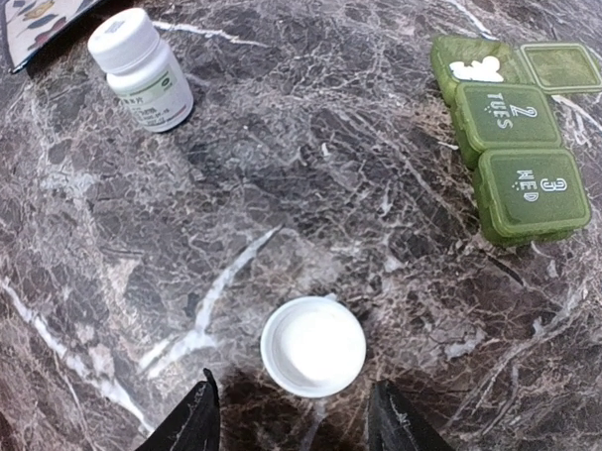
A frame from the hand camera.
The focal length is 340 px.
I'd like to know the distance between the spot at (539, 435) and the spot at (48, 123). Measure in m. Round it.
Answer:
0.28m.
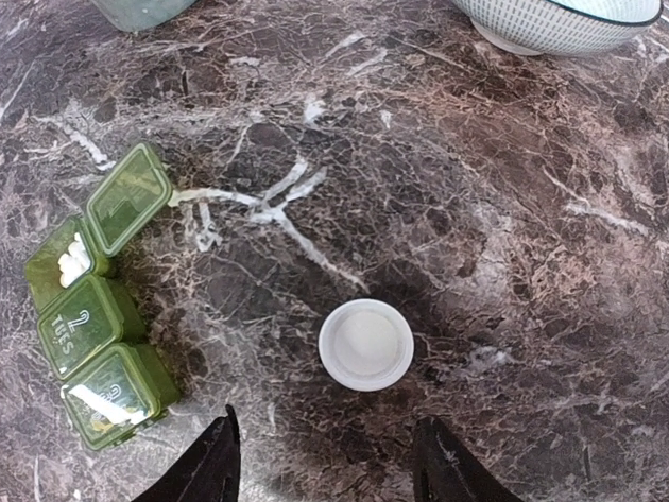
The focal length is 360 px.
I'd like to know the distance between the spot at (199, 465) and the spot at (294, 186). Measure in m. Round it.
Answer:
0.10m.
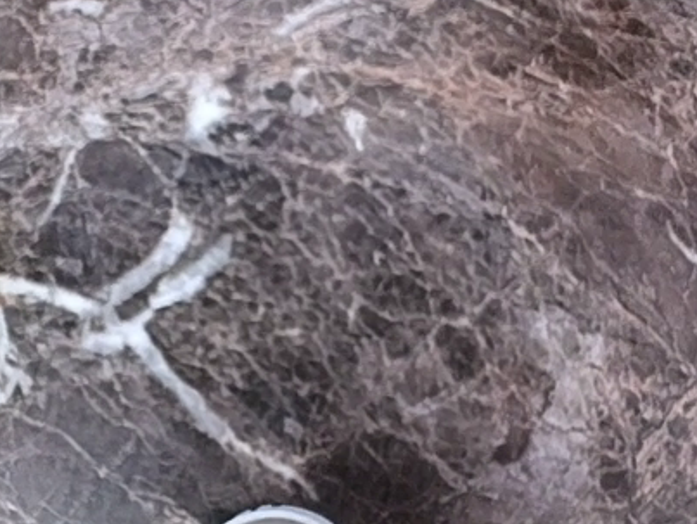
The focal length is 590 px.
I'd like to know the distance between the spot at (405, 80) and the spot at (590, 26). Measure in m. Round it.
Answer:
0.05m.
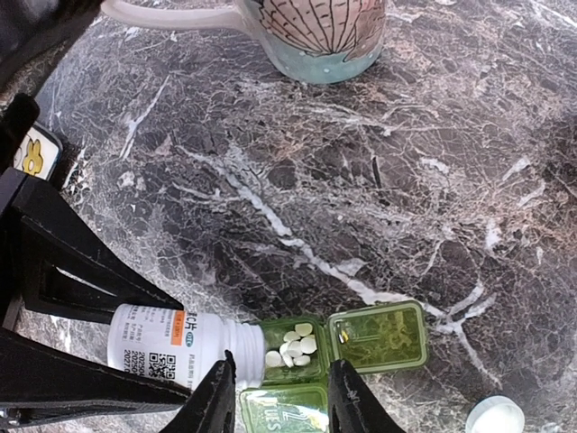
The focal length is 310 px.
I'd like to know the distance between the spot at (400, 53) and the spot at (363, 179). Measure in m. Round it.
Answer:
0.09m.
